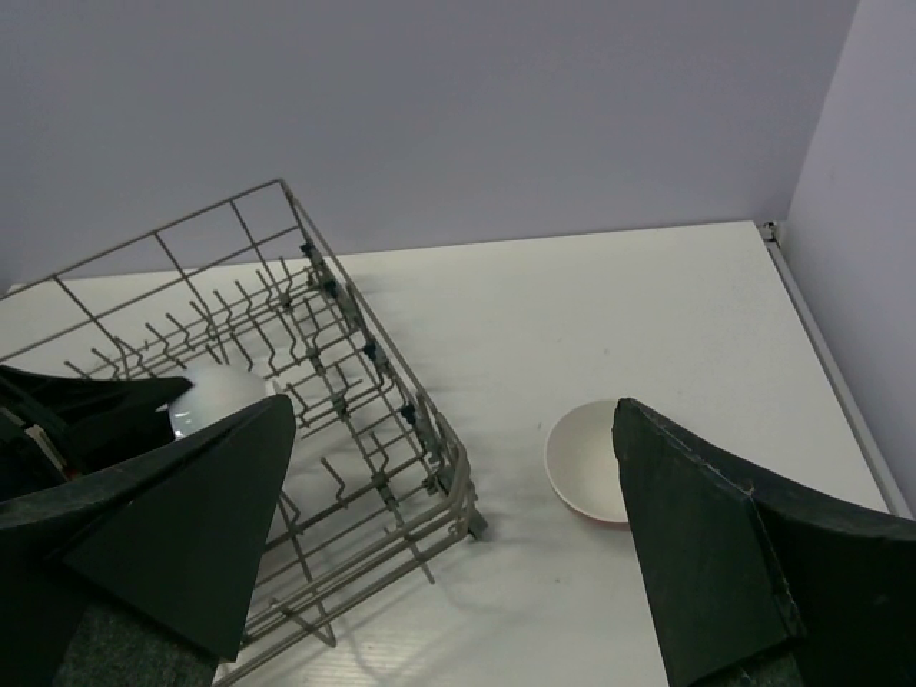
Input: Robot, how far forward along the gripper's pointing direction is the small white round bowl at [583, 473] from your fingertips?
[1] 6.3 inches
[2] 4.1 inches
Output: [1] 6.3 inches
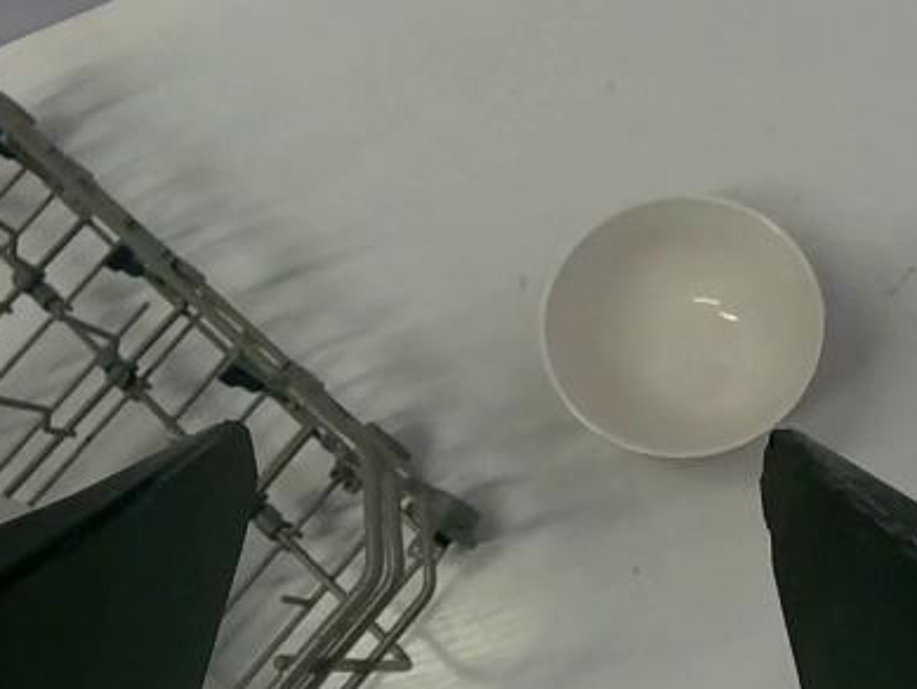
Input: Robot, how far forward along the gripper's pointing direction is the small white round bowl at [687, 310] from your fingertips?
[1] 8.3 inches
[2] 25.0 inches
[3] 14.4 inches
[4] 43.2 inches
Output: [1] 8.3 inches
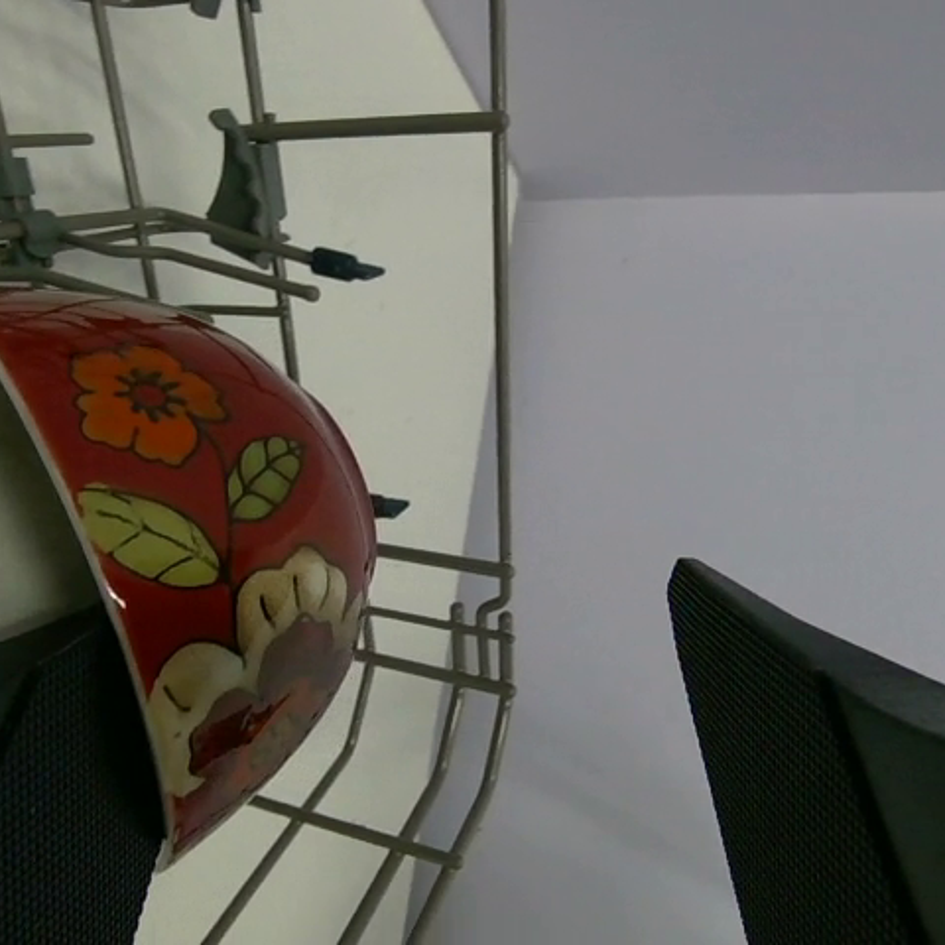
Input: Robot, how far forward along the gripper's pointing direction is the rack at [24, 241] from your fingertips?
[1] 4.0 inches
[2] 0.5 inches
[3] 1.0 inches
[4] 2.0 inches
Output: [1] 4.0 inches
